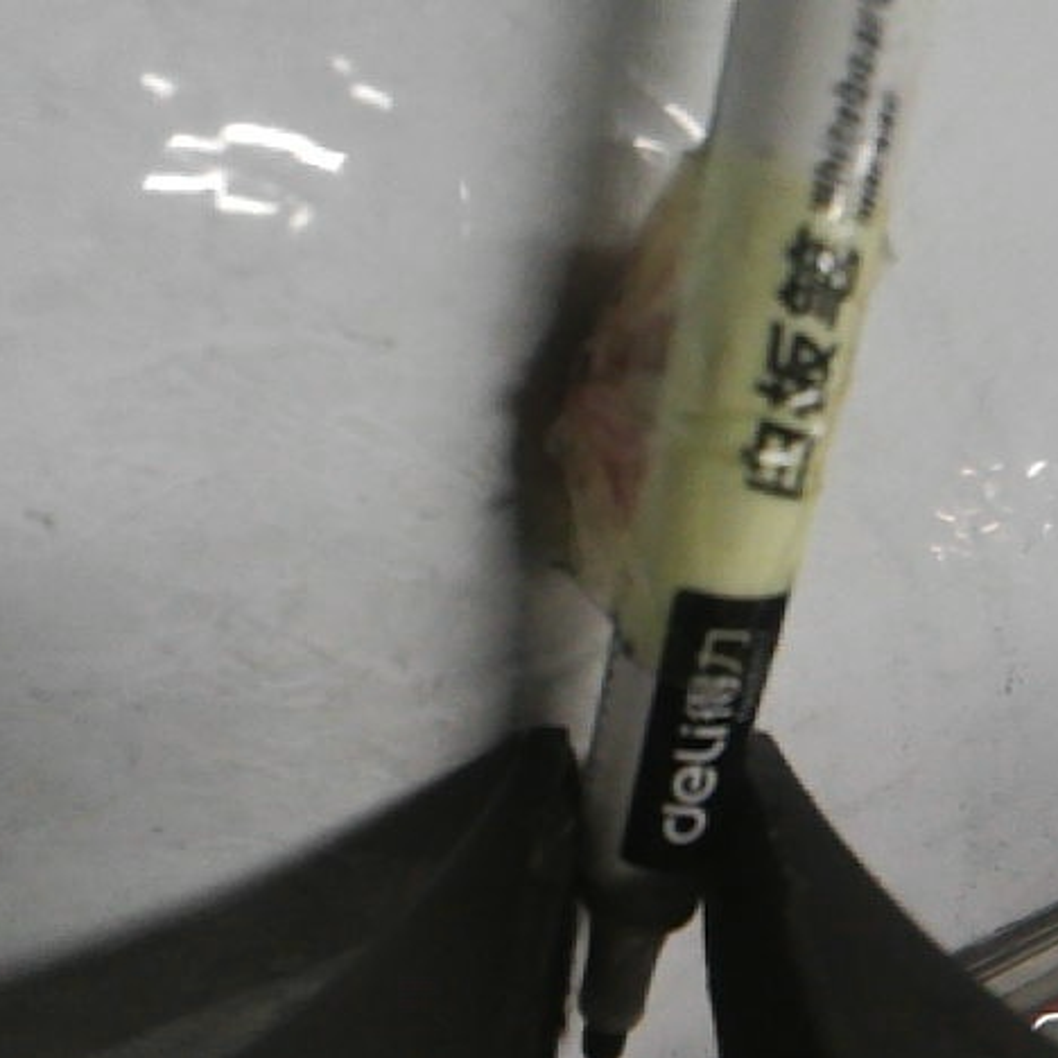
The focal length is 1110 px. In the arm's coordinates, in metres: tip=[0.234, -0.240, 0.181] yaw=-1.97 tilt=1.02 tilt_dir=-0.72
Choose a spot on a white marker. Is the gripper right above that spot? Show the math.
White marker: at (776, 453)
Where the gripper would land: (648, 814)
Offset right in the image ≈ -0.014 m, after correcting for the viewing angle (in raw pixels, the point is right of the landing spot)
Offset up in the image ≈ 0.013 m
Image right, in the arm's axes = (cos(yaw), sin(yaw)) = (cos(-1.97), sin(-1.97)) = (-0.389, -0.921)
Image up, in the arm's axes = (-sin(yaw), cos(yaw)) = (0.921, -0.389)
Move = offset right * image right + offset up * image up = -0.014 * (-0.389, -0.921) + 0.013 * (0.921, -0.389) = (0.017, 0.008) m
Target = tip + move = (0.234, -0.240) + (0.017, 0.008) = (0.251, -0.232) m
Distance to move = sqrt(0.017^2 + 0.008^2) = 0.019 m
Lined up (within 0.02 m)? 0.019 < 0.02, so yes
